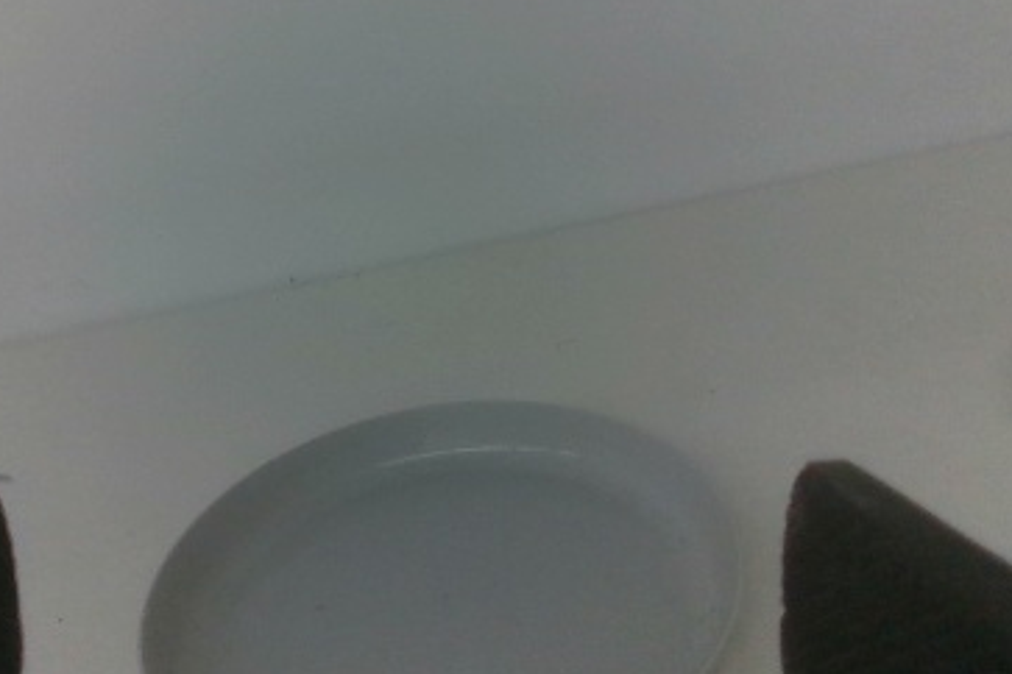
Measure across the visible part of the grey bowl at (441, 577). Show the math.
Physical size ≈ 18.9 cm
Edge pixels: (160, 573), (737, 573)
Size in pixels = 737 - 160 = 577 px
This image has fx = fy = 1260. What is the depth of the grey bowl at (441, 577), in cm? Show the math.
Distance = focal length * physical size / size in pixels = 1260 * 18.9 / 577 = 41.3 cm
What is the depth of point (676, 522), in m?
0.42
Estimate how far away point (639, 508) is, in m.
0.43
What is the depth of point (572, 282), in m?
0.60
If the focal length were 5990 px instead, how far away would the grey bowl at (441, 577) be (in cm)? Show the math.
Distance = focal length * physical size / size in pixels = 5990 * 18.9 / 577 = 196.2 cm
